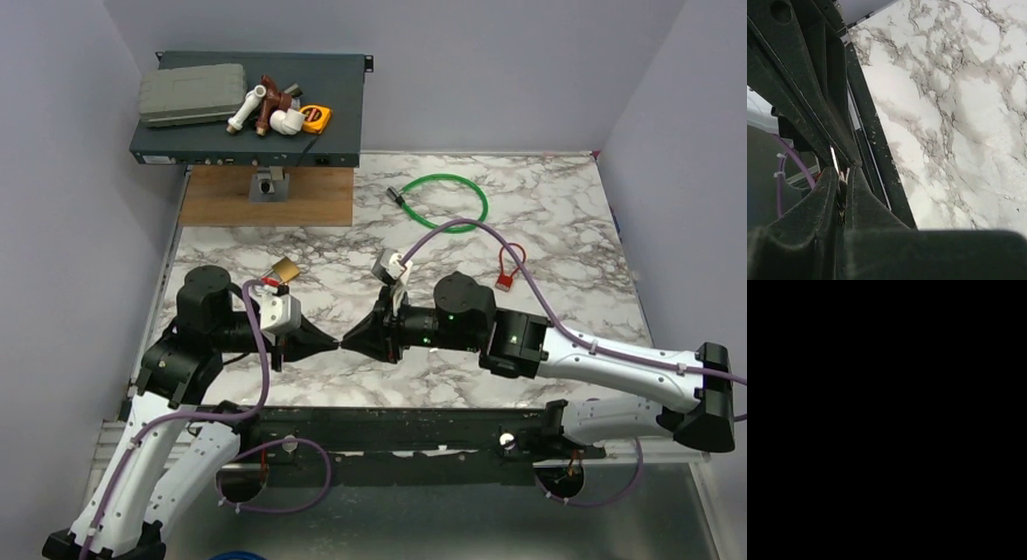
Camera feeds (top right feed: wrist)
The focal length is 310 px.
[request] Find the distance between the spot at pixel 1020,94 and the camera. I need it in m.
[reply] 0.431 m
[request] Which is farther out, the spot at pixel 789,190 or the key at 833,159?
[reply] the spot at pixel 789,190
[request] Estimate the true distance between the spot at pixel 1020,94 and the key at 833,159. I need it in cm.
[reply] 35.3 cm
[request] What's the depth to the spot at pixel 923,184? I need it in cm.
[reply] 42.4 cm
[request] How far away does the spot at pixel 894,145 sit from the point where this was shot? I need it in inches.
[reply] 18.3 in
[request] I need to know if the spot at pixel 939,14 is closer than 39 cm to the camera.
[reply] no
